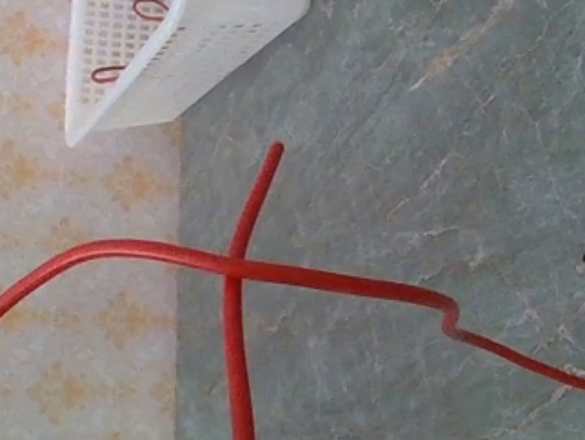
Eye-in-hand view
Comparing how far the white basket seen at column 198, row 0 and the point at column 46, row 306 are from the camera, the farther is the point at column 46, row 306.
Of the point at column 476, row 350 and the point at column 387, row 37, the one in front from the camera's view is the point at column 476, row 350.
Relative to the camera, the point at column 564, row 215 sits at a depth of 287 millimetres.
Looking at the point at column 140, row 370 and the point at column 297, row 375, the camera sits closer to the point at column 297, row 375.
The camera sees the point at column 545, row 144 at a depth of 298 millimetres.
